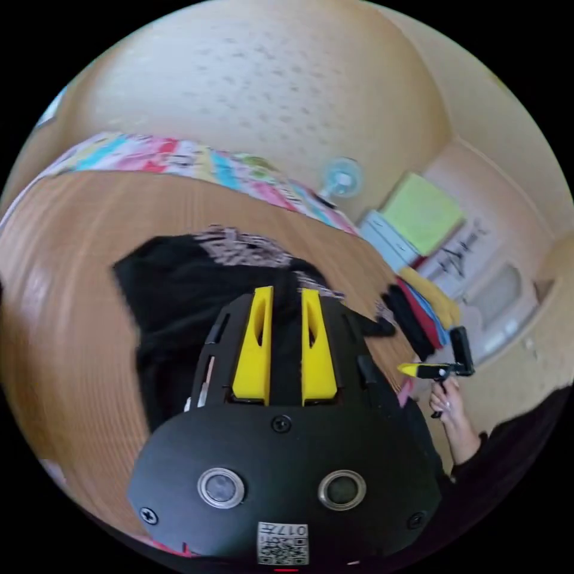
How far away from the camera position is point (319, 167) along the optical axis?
1.329 meters

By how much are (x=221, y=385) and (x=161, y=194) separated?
1.684 ft

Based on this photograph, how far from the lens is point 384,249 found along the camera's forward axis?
192.9cm

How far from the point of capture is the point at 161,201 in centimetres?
31.1

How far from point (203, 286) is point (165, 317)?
75 mm

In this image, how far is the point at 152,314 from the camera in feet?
0.526

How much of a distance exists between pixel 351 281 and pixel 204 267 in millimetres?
487

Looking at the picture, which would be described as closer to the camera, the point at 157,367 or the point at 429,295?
the point at 157,367

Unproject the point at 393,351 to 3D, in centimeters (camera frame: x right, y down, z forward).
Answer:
(31.2, 18.1, 44.0)

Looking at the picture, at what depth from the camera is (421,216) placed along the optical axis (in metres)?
1.637

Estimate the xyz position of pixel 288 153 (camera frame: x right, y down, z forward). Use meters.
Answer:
(-0.020, -1.152, 1.126)

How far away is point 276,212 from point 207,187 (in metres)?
0.285

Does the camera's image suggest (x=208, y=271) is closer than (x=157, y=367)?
No

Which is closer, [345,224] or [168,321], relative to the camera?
[168,321]

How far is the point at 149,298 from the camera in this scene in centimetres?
16.9

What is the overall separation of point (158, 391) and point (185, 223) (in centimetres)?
33.2

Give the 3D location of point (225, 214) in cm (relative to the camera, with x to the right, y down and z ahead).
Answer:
(-18.3, -21.7, 42.6)

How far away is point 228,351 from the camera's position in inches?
2.93

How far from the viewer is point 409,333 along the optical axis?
58.1 centimetres

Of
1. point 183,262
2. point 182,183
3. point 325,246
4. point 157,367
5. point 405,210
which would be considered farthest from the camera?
point 405,210

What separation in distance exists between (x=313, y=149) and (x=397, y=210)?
1.454m

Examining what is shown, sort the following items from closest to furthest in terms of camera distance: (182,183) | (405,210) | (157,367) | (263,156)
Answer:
(157,367) < (182,183) < (263,156) < (405,210)

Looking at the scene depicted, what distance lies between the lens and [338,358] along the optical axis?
0.074 metres
